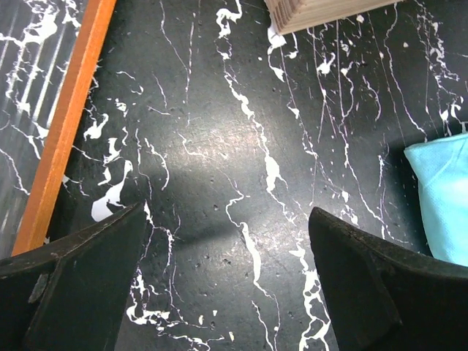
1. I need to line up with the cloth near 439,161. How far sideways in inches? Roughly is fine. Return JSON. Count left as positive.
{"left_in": -7}
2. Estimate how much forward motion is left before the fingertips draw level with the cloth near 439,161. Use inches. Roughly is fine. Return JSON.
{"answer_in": 3}
